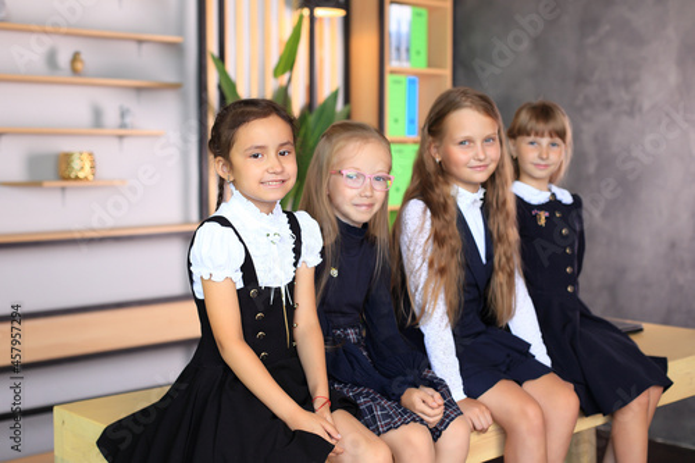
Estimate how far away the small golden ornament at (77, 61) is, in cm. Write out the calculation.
Edge pixels: (77, 50), (77, 74)
True span: about 9.7 cm
Apparent span = 74 - 50 = 24 px
Focal length: about 790 px
Depth = focal length * true span / apparent span = 790 * 9.7 / 24 = 319.3 cm
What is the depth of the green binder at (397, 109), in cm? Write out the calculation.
Edge pixels: (396, 74), (396, 136)
True span: about 31.6 cm
Apparent span = 136 - 74 = 62 px
Depth = focal length * true span / apparent span = 790 * 31.6 / 62 = 402.6 cm
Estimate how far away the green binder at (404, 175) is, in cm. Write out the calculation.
Edge pixels: (399, 143), (397, 208)
True span: about 33.0 cm
Apparent span = sqrt((399 - 397)^2 + (208 - 143)^2) = 65 px
Depth = focal length * true span / apparent span = 790 * 33.0 / 65 = 401.1 cm
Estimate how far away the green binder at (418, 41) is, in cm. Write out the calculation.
Edge pixels: (418, 6), (418, 68)
True span: about 31.6 cm
Apparent span = 68 - 6 = 62 px
Depth = focal length * true span / apparent span = 790 * 31.6 / 62 = 402.6 cm
